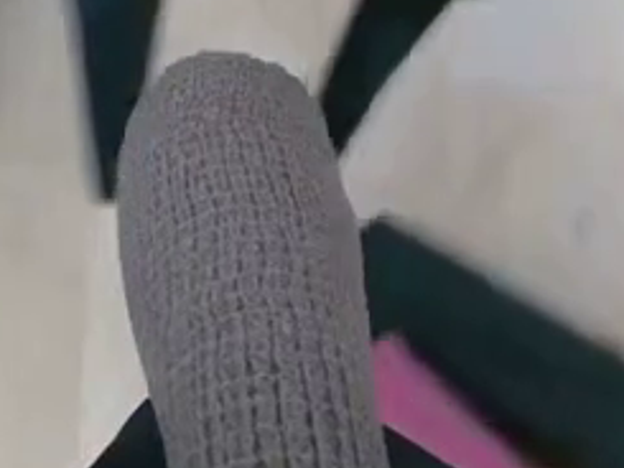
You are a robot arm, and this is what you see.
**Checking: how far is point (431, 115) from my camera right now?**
approx. 31.9cm

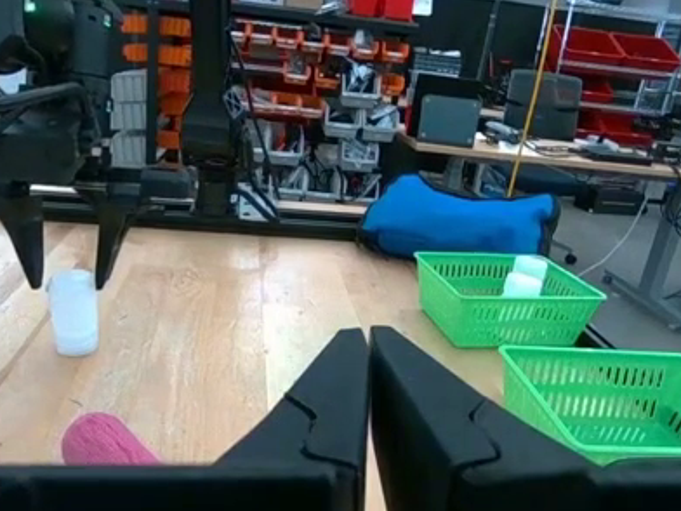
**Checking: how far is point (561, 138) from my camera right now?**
approx. 303.0cm

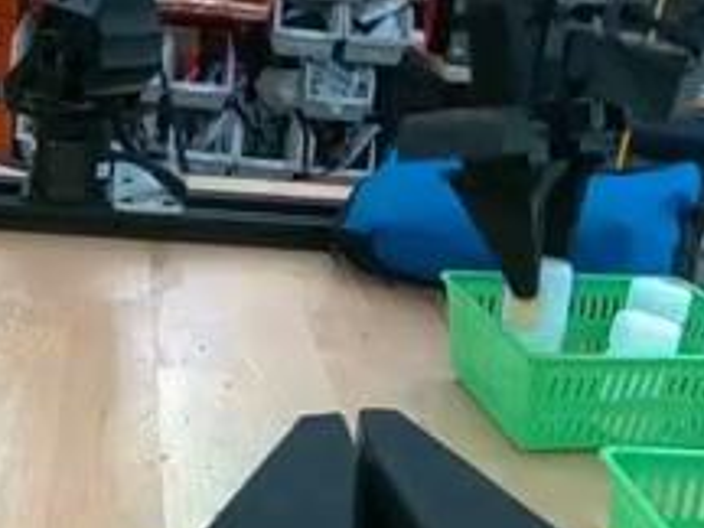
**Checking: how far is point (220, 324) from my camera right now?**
approx. 61.9cm

